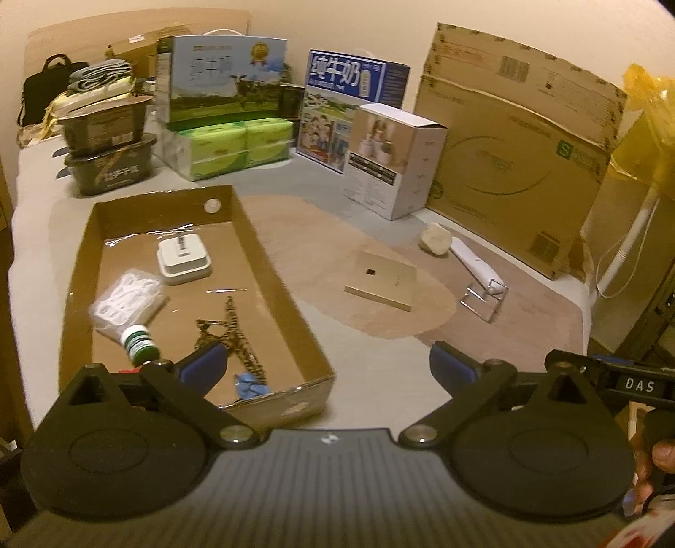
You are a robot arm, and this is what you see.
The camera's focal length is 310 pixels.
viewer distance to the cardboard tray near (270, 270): 12.8 inches
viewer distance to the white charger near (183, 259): 13.6 inches
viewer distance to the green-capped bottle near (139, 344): 9.5 inches
